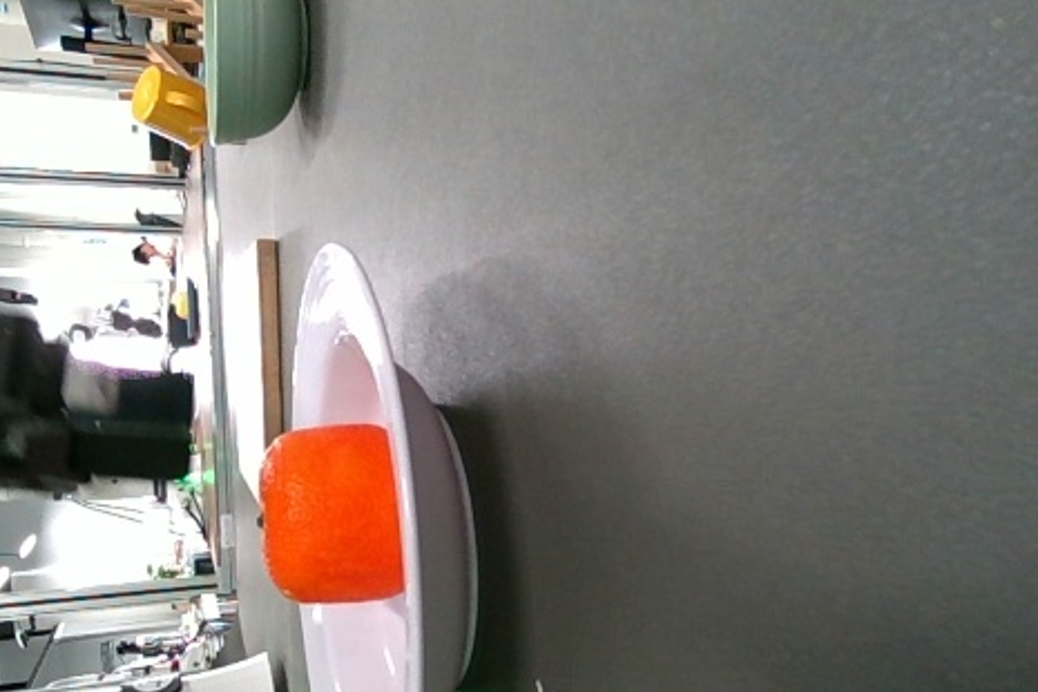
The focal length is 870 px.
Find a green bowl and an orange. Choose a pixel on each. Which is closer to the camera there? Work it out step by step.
Green bowl: pixel (257, 59), depth ≈ 51.0 cm
Orange: pixel (327, 476), depth ≈ 27.4 cm
Compare the depths: 27.4 < 51.0
Answer: orange
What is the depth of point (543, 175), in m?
0.21
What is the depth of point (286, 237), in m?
0.65
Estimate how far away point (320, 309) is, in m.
0.33
